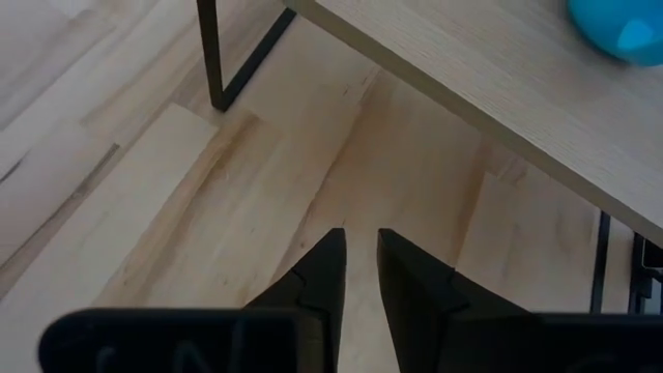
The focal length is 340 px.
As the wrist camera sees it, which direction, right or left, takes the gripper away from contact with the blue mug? left
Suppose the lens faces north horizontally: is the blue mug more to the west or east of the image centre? east
